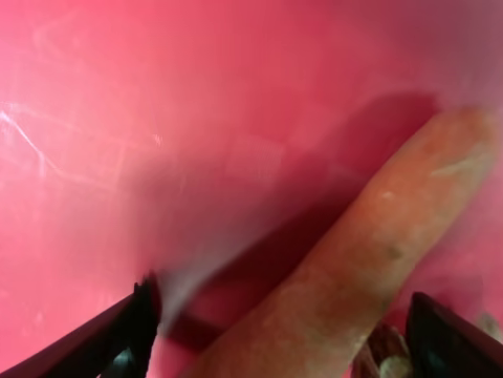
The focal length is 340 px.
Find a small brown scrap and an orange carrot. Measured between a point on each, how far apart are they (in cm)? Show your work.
Small brown scrap: at (391, 360), depth ~ 9.5 cm
Orange carrot: at (366, 261), depth ~ 7.7 cm
Offset in the image plane ~ 3.4 cm
Depth offset = 9.5 - 7.7 = 1.8 cm
Distance = sqrt(offset in the image plane**2 + depth offset**2) = sqrt(3.4**2 + 1.8**2) = 3.8 cm
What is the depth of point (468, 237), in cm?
10.1
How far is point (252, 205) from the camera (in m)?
0.091
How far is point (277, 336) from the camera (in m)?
0.078
